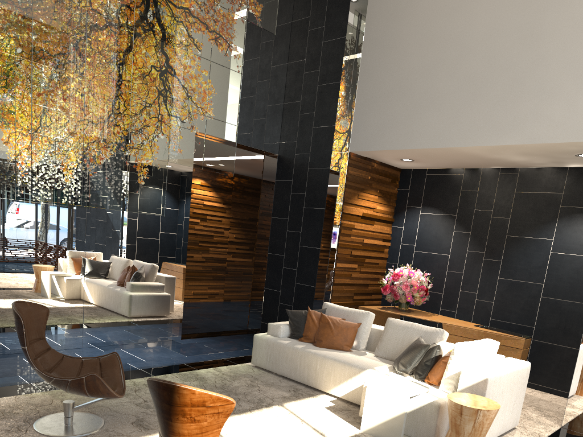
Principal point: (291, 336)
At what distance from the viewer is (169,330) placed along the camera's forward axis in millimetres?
6781

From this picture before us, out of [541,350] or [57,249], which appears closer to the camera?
[57,249]

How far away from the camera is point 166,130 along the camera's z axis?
5.13m

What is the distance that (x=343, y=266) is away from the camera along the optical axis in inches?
276

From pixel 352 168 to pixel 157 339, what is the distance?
3.54 metres

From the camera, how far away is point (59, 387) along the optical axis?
3.45 meters

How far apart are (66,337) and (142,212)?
1821 mm

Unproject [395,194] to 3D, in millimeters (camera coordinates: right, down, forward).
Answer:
(1615, -2189, 7589)

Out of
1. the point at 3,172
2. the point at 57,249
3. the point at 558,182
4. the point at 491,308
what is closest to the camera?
the point at 3,172

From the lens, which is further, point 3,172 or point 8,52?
point 3,172

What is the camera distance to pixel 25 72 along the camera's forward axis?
13.5 ft

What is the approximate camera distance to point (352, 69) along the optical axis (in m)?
6.49

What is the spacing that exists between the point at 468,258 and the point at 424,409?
3.57 metres

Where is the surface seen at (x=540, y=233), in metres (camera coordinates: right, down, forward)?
(3.16, -1.31, 6.24)

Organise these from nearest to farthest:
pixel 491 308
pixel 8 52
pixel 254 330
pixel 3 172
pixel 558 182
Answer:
pixel 8 52, pixel 3 172, pixel 558 182, pixel 491 308, pixel 254 330

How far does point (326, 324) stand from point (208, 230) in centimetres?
576

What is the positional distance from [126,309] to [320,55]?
441 cm

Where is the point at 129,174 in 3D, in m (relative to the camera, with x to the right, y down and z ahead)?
(-1.63, -1.63, 4.94)

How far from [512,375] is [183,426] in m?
3.26

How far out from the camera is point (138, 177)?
5022mm

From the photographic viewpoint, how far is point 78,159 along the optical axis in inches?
180

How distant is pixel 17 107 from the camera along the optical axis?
162 inches

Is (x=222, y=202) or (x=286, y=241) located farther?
(x=222, y=202)
